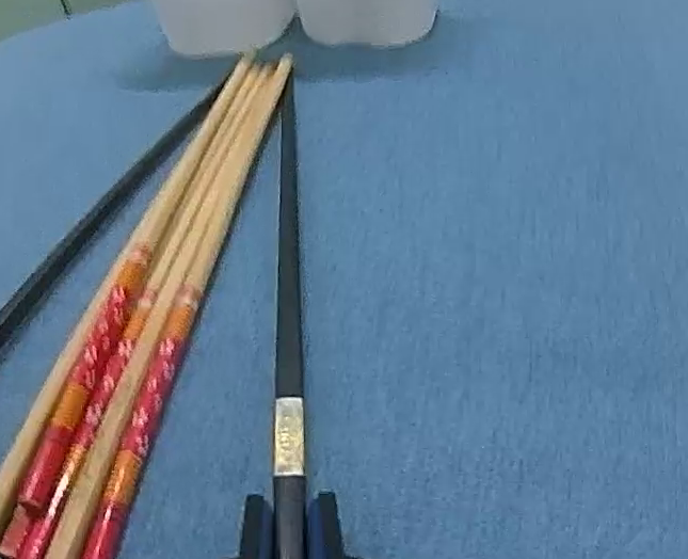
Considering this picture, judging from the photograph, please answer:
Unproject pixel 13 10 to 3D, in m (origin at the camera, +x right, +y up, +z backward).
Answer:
(-0.815, 0.713, -1.415)

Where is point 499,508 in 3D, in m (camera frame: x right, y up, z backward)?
(0.034, -0.048, -0.131)

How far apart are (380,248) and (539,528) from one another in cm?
9.8

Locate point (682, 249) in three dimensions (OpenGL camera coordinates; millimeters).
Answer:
(103, 12, -181)

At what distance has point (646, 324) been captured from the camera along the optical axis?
16.2 centimetres

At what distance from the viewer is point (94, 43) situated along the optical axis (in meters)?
0.387

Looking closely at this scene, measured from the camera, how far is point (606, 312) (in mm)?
167

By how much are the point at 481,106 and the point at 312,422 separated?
156mm

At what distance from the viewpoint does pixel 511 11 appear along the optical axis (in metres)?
0.326

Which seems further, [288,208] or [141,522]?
[288,208]

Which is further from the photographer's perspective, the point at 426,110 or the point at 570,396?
the point at 426,110

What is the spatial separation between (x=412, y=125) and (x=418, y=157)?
2.3cm

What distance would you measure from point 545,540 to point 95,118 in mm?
271

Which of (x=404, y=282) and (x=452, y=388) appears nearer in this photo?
(x=452, y=388)

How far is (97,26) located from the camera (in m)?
0.414

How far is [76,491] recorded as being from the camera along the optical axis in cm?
14.0

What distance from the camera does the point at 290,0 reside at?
315 mm

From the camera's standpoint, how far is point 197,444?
0.152 meters

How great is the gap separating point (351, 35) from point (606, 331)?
0.659 feet

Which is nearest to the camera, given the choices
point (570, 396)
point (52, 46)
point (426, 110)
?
point (570, 396)

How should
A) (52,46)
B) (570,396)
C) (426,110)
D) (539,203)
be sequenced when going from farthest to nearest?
(52,46), (426,110), (539,203), (570,396)

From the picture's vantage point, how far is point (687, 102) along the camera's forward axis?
0.800 feet

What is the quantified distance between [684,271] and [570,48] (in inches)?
6.11
